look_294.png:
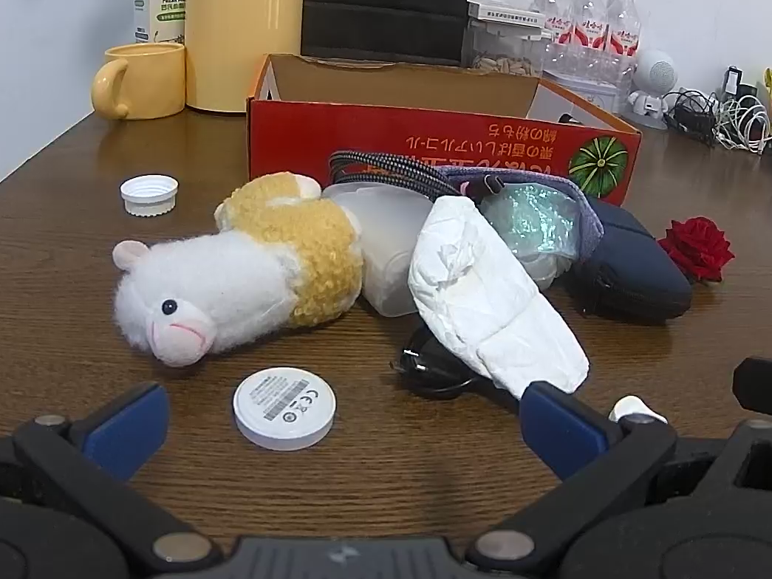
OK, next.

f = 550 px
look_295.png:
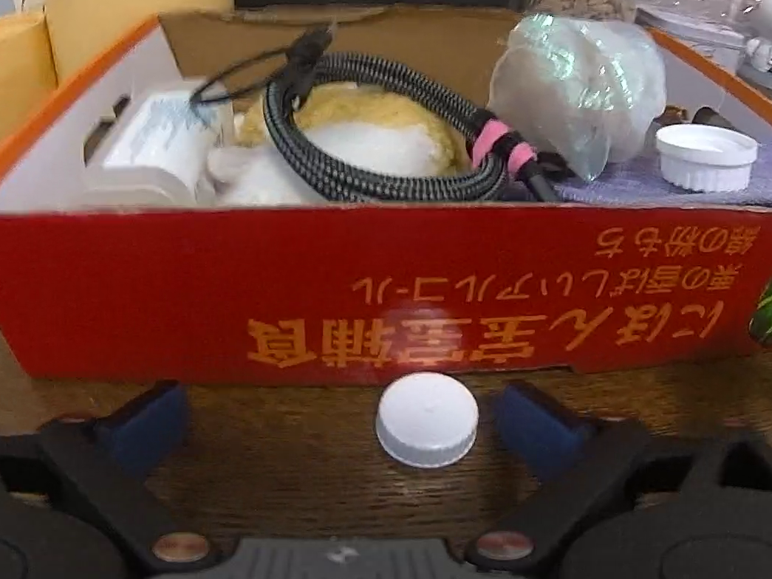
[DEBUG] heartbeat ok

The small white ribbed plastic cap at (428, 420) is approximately 2.9 centimeters in width.
